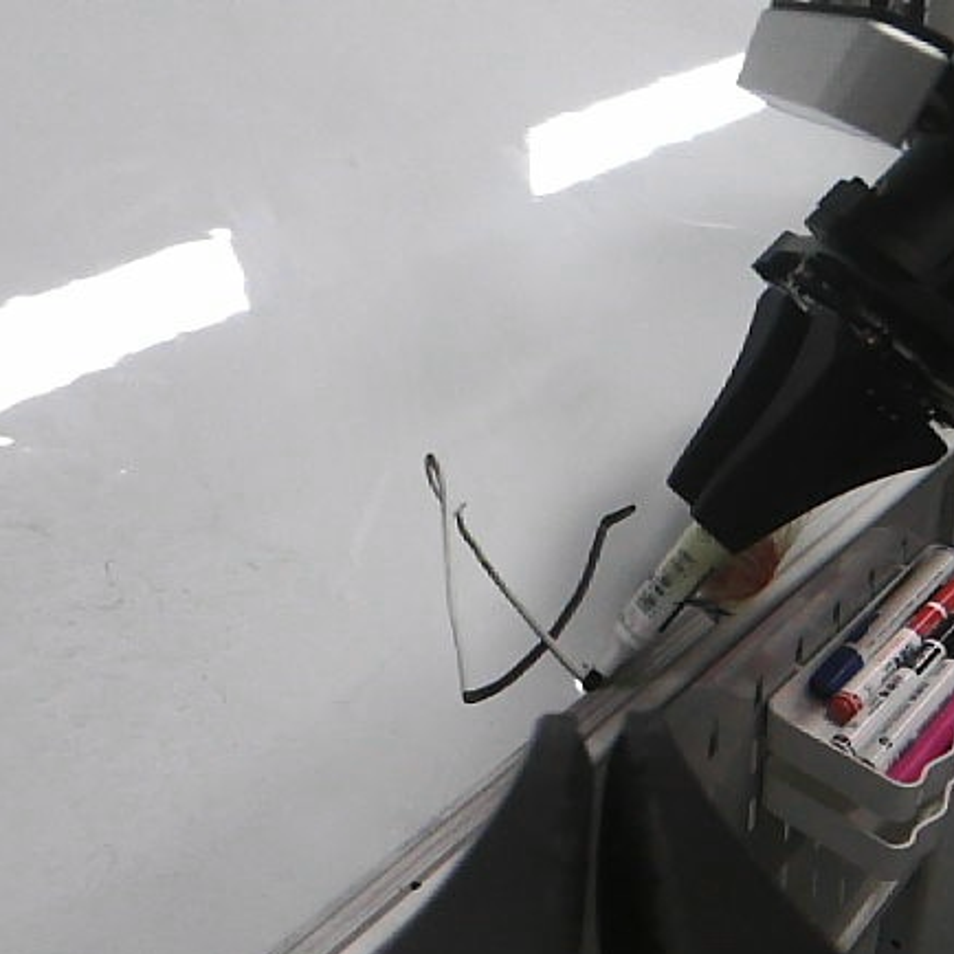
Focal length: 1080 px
Relative to the jaws, the side-to-side position of the whiteboard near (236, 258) is 11.1 cm left.
Only counting the approach direction, the whiteboard is forward of the fingertip plane by 25.4 cm.
The TCP, moving up or down in the tool frame to center on the whiteboard, needs to go 1.8 cm up.
